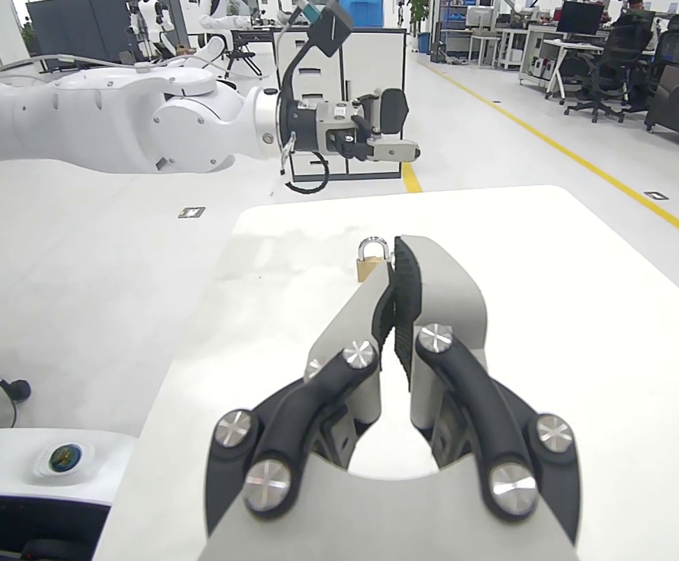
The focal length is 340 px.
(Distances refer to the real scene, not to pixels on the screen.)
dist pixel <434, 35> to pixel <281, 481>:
698.1cm.
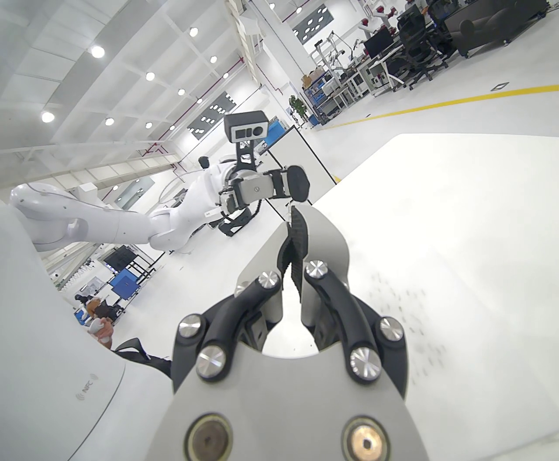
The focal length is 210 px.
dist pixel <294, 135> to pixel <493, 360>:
244.0cm.
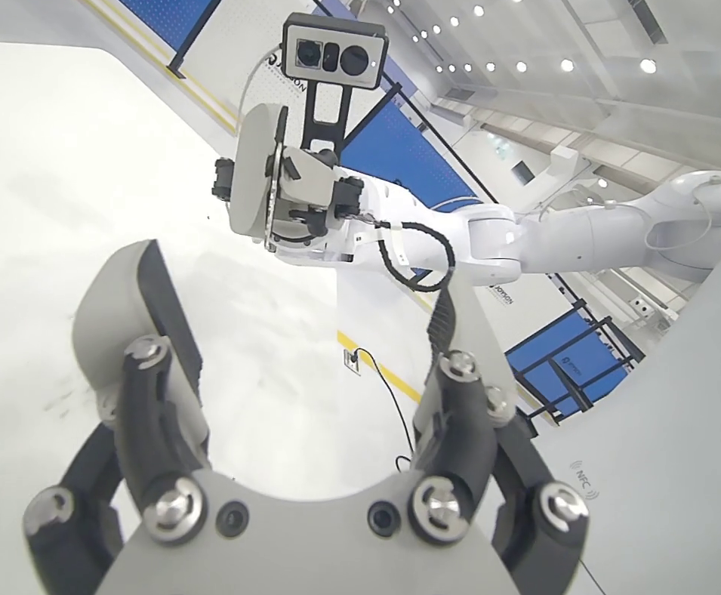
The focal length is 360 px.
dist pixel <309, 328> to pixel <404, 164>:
328.8cm.
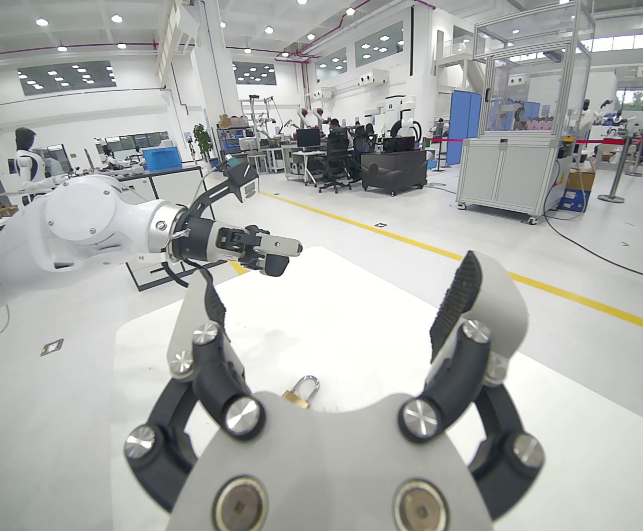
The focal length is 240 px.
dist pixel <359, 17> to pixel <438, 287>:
776.5cm.
